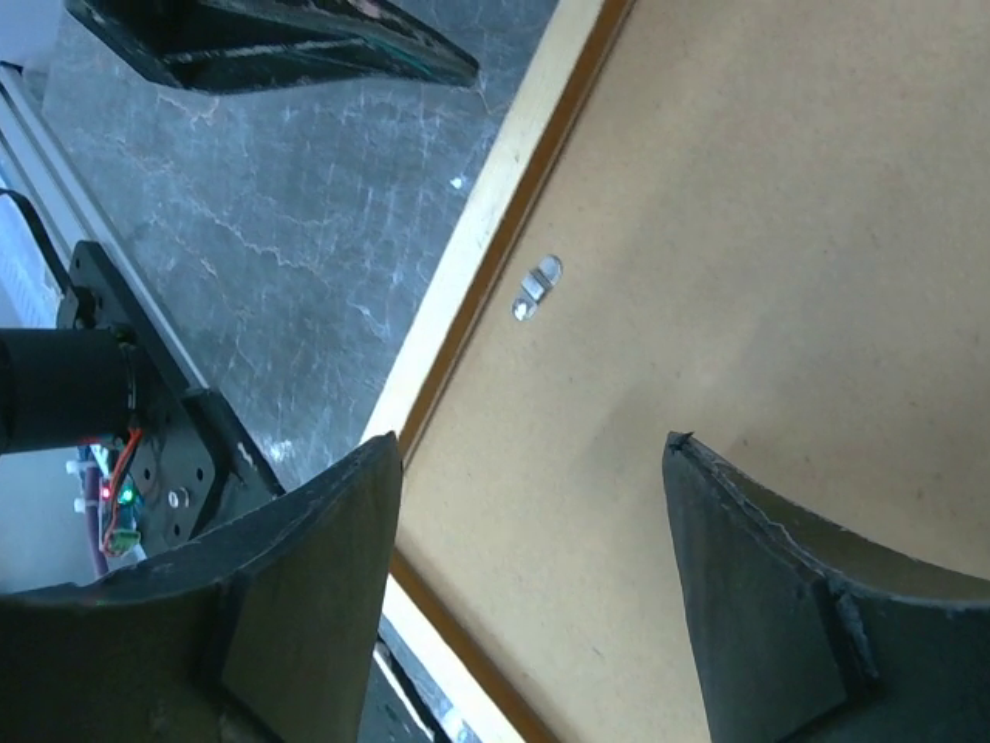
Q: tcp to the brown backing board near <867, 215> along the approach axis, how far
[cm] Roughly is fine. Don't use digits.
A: four centimetres
